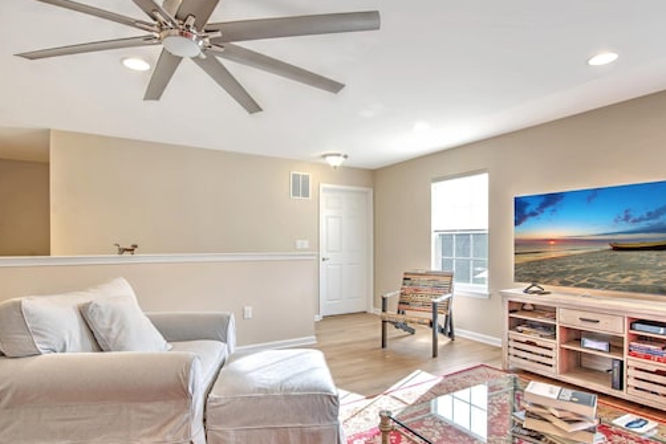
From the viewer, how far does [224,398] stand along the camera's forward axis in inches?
69.1

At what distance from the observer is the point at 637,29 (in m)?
2.11

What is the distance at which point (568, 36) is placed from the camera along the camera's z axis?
2188mm

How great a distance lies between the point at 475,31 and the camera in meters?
2.14

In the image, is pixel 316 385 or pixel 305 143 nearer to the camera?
pixel 316 385

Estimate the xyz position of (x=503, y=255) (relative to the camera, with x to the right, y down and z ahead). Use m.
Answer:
(1.85, 0.37, 4.06)

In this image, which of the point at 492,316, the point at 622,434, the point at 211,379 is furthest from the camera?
the point at 492,316

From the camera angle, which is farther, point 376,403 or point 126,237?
point 126,237

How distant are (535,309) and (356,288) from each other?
3046 mm

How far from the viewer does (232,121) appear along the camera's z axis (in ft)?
12.2

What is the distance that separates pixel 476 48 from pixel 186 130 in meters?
2.96

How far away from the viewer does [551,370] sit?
3.01 m

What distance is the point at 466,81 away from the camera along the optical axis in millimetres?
2776

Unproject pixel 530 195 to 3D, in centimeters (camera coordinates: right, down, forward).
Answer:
(199, -26, 381)

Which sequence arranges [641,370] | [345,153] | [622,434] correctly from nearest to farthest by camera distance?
[622,434]
[641,370]
[345,153]

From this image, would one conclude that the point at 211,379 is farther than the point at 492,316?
No

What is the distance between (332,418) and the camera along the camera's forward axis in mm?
1804

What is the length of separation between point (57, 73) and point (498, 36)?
287 centimetres

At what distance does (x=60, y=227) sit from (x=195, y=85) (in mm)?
2403

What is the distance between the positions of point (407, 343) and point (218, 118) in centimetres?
311

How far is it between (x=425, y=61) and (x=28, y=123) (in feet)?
12.4

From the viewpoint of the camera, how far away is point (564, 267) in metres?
3.42

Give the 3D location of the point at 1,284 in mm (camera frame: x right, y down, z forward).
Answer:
(-2638, 501, 2960)
